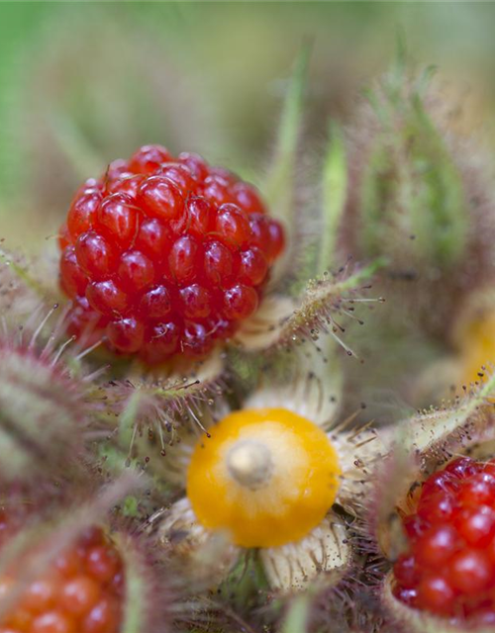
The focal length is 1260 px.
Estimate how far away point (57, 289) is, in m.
0.079
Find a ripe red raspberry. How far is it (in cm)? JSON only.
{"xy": [164, 254], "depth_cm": 7.3}
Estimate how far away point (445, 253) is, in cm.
8.7
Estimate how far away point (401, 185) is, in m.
0.085
